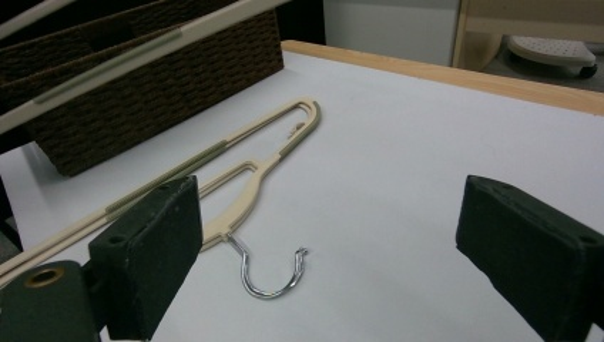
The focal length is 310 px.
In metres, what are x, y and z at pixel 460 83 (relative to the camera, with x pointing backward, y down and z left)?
(-0.454, -0.129, -0.235)

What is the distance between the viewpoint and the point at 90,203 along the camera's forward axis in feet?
1.130

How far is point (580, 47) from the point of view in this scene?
146.5cm

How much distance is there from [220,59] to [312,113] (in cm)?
17.4

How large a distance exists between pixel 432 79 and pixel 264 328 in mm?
431

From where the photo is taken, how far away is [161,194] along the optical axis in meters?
0.081

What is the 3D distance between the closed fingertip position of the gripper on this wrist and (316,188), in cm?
19.4

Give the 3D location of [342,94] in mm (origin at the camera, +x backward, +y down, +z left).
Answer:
(-445, -109, -59)

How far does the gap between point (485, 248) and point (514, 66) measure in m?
2.000

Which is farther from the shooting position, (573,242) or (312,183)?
(312,183)

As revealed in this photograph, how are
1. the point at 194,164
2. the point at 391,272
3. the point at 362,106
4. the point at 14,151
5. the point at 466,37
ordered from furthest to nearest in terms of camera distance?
1. the point at 466,37
2. the point at 14,151
3. the point at 362,106
4. the point at 194,164
5. the point at 391,272

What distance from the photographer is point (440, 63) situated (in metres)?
1.443

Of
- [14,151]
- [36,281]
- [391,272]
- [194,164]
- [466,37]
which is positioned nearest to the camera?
[36,281]

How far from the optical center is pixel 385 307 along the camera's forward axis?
208mm

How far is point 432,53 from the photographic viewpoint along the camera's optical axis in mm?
1445

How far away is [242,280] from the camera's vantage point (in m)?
0.240

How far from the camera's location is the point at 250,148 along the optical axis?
37.7 cm

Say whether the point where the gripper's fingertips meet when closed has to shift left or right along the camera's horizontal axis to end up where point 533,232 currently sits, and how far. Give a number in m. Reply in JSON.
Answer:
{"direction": "right", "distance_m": 0.044}

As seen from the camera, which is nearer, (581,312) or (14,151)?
(581,312)

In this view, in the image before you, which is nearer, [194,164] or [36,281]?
[36,281]

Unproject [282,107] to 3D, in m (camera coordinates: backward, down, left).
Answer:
(-0.429, -0.087, 0.026)

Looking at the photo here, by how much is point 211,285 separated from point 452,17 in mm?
1477

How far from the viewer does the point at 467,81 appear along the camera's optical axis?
0.456 m

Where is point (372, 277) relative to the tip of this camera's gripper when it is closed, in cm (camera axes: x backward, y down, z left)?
(-11.3, 7.1, -4.3)

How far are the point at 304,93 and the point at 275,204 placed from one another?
22.9cm

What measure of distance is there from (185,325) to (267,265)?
0.232 feet

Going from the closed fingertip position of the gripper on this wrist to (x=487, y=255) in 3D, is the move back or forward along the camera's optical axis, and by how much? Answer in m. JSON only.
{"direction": "back", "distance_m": 0.028}
